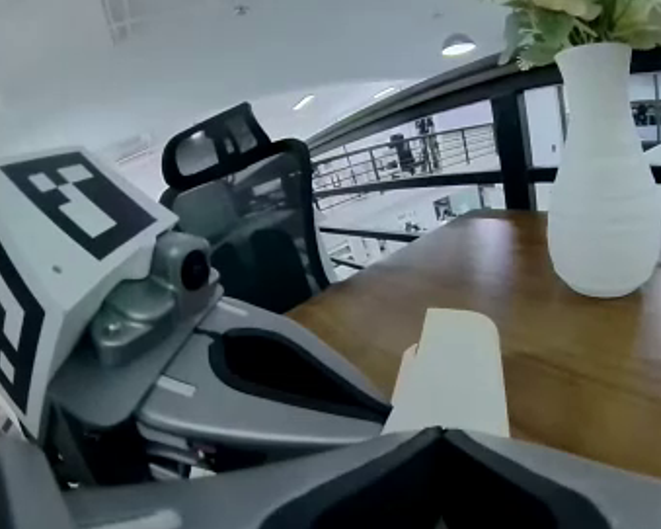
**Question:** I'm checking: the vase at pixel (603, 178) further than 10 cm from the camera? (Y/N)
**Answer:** Y.

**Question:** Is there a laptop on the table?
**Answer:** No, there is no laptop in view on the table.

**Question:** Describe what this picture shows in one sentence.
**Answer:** Grey and black gripper parts and a pale, flat object are in front of a wooden table with a white vase of flowers, with a black mesh-backed office chair and a railing behind.

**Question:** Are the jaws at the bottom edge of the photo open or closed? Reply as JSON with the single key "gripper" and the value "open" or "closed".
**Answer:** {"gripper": "closed"}

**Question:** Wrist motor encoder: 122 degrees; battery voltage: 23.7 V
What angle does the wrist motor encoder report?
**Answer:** 122 degrees

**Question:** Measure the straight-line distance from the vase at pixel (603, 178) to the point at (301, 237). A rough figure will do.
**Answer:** Approximately 79 cm.

